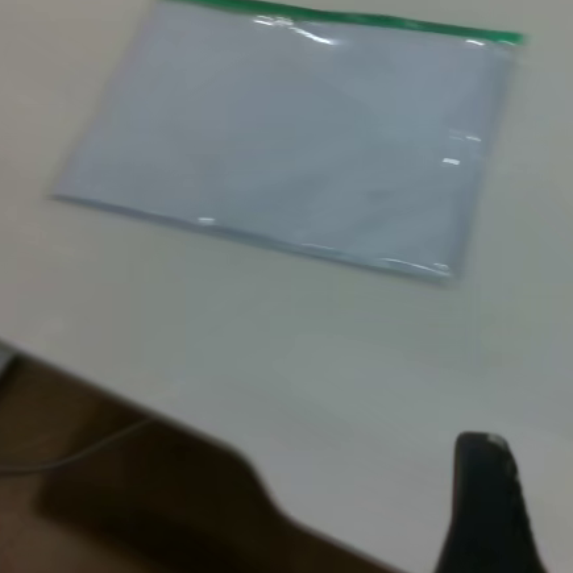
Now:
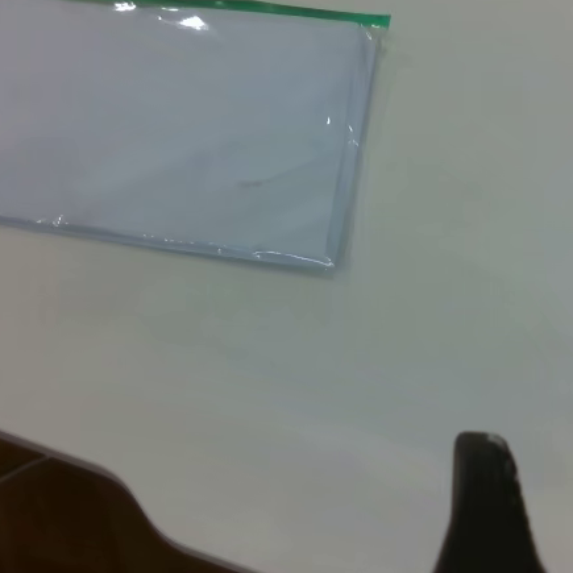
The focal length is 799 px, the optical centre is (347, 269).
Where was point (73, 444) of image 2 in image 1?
[210, 422]
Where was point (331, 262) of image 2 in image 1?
[448, 272]
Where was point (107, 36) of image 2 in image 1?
[259, 48]
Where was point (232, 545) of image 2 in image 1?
[342, 529]
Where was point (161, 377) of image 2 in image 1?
[289, 370]
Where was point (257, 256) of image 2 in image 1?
[381, 265]
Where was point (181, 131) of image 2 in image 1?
[320, 141]
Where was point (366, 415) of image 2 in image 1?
[473, 424]
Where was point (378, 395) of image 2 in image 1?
[485, 407]
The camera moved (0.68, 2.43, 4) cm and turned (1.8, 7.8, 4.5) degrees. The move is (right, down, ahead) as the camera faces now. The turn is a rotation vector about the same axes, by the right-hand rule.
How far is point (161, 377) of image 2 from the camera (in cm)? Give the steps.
Match in image 1: (289, 370)
Lens distortion: small
Without the rotation = (289, 370) rotated by (-1.8, -7.8, -4.5) degrees = (187, 406)
Parallax in y = 406 - 377 = 29 px
Pixels from centre = 406 - 269 = 137 px
Depth = (focal length * move down - pixels from centre * move ahead) / parallax = (799 * 2.43 - 137 * 4) / 29 = (1941.57 - 548) / 29 = 1393.57 / 29 = 48.1 cm
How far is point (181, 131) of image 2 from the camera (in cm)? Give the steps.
Match in image 1: (320, 141)
Lens distortion: small
Without the rotation = (320, 141) rotated by (-1.8, -7.8, -4.5) degrees = (201, 172)
Parallax in y = 172 - 131 = 41 px
Pixels from centre = 172 - 269 = -97 px
Depth = (focal length * move down - pixels from centre * move ahead) / parallax = (799 * 2.43 - (-97) * 4) / 41 = (1941.57 - (-388)) / 41 = 2329.57 / 41 = 56.8 cm
